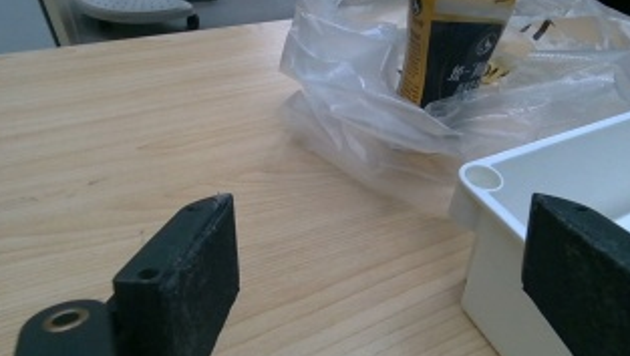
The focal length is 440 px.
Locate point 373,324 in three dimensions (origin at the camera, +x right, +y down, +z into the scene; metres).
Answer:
(0.029, 0.074, 0.214)

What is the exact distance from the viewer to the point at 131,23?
6.015 ft

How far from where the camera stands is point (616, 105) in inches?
8.88

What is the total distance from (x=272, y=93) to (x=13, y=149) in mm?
191

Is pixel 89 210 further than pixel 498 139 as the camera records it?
Yes

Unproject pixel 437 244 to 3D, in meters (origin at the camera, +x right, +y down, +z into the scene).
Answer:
(0.073, 0.040, 0.256)

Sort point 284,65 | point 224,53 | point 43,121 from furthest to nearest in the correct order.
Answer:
point 224,53, point 43,121, point 284,65

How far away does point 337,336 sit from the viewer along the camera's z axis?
0.209 meters

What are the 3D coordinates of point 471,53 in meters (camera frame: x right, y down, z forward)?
(0.087, -0.069, 0.241)

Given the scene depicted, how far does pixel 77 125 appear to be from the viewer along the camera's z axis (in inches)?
13.04

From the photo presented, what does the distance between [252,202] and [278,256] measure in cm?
4.7

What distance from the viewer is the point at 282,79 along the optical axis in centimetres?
39.7

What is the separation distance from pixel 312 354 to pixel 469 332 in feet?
0.261

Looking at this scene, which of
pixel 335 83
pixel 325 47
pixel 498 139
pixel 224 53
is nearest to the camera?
pixel 498 139

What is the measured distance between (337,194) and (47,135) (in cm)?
21.1

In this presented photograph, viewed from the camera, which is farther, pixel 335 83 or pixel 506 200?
pixel 335 83

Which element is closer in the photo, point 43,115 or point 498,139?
point 498,139

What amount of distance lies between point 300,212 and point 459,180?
11.7 cm

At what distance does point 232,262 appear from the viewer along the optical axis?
96 mm

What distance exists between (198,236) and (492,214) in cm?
12.5

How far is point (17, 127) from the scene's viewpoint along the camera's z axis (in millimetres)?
327

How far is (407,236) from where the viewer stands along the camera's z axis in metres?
0.260

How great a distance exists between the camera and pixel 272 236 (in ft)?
0.841
